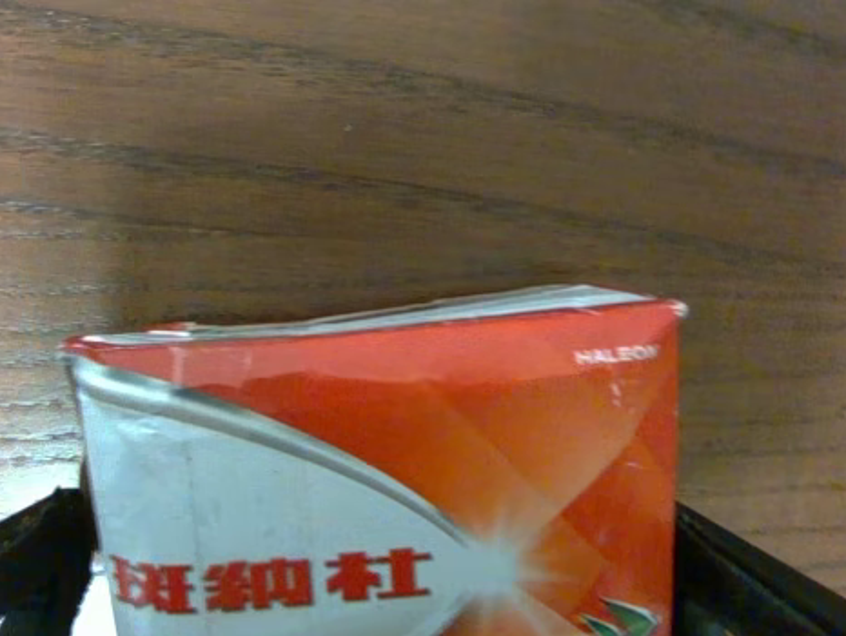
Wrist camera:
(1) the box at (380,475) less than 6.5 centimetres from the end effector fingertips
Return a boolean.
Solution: True
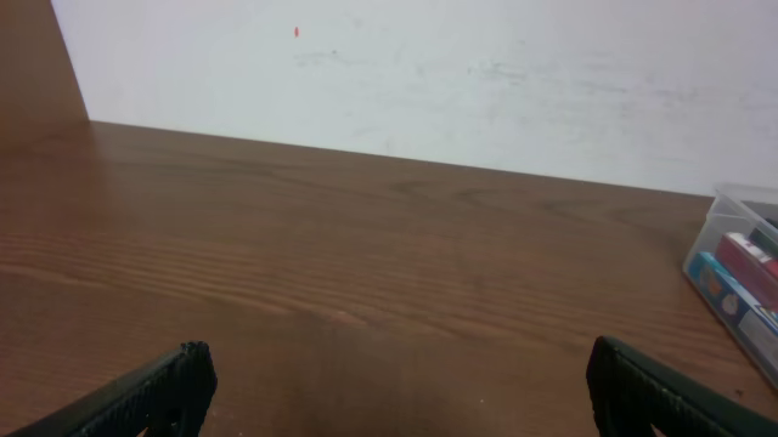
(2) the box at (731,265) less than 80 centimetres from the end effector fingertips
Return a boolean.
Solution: True
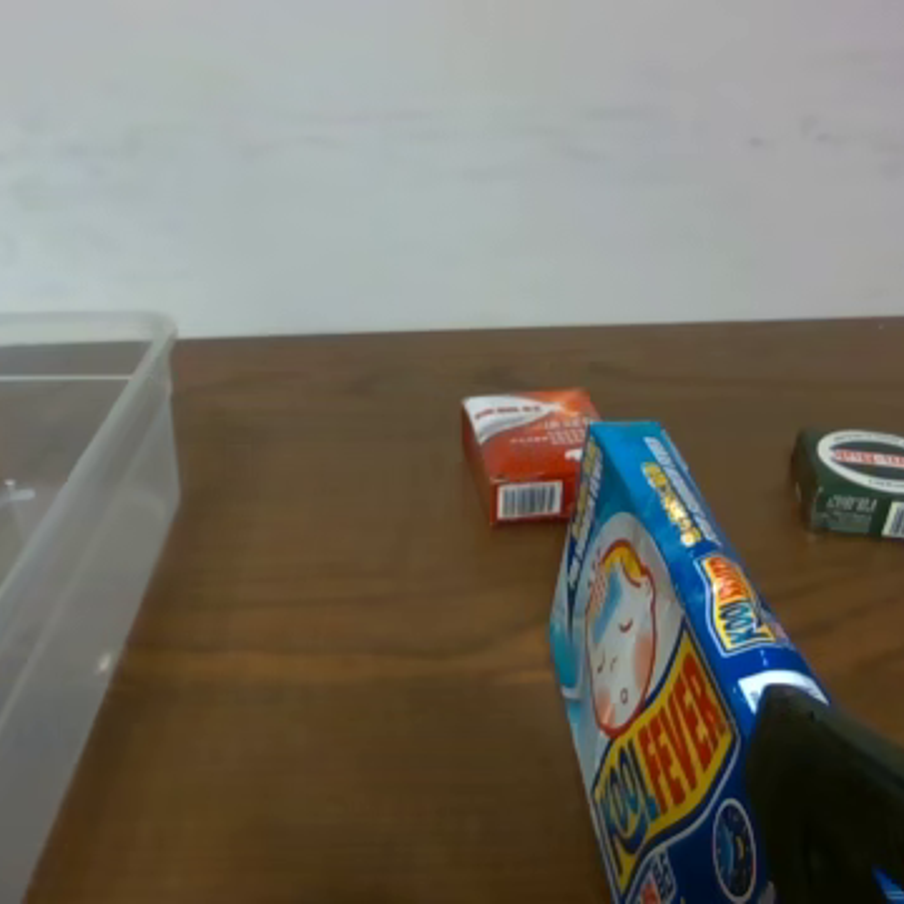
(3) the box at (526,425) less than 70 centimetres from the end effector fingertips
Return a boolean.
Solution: True
